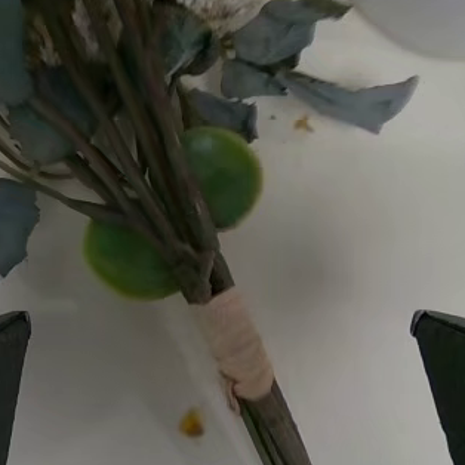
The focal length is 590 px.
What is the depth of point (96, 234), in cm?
13.6
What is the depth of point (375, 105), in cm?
15.5
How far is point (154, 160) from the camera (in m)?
0.130
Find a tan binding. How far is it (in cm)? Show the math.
Pixel: (237, 345)
Endpoints: (214, 296), (258, 398)
Apparent span = √((258 - 214)² + (398 - 296)²) = 111 px
Real span ≈ 2.5 cm
Depth = focal length × real span / apparent span = 590 × 2.5 / 111 = 13.3 cm
